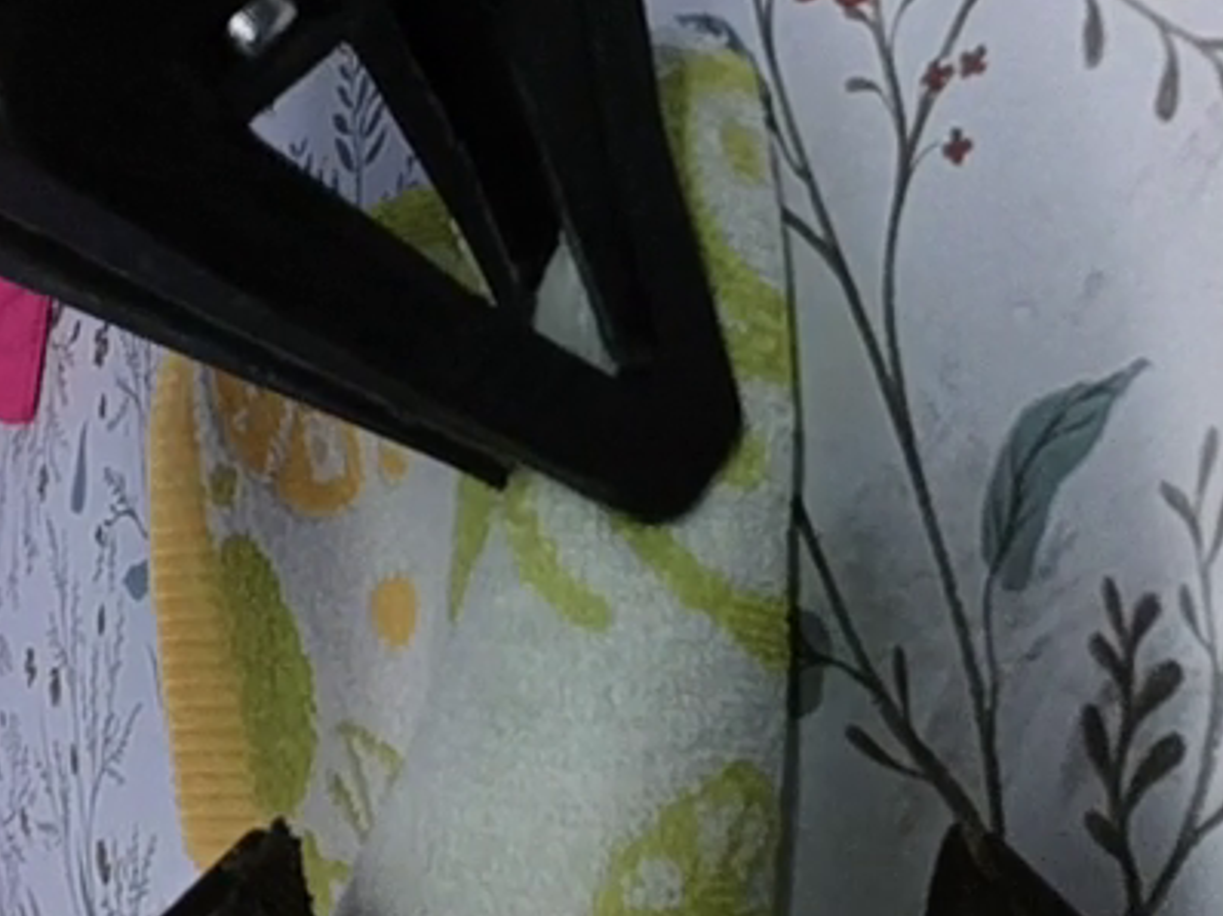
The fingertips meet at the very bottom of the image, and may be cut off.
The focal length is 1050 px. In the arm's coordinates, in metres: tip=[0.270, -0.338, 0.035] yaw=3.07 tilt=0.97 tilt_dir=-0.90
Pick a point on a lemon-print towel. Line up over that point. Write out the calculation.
Lemon-print towel: pixel (505, 699)
Spot straight below the gripper: (619, 884)
Gap right in the image ≈ -0.007 m
Gap up in the image ≈ 0.019 m
Image right, in the arm's axes = (cos(yaw), sin(yaw)) = (cos(3.07), sin(3.07)) = (-0.997, 0.072)
Image up, in the arm's axes = (-sin(yaw), cos(yaw)) = (-0.072, -0.997)
Move = gap right * image right + gap up * image up = -0.007 * (-0.997, 0.072) + 0.019 * (-0.072, -0.997) = (0.006, -0.019) m
Target = tip + move = (0.270, -0.338) + (0.006, -0.019) = (0.276, -0.357) m
Distance to move = sqrt(0.006^2 + (-0.019)^2) = 0.01992 m
Lined up before moving (within 0.02 m)? 0.01992 < 0.02, so yes
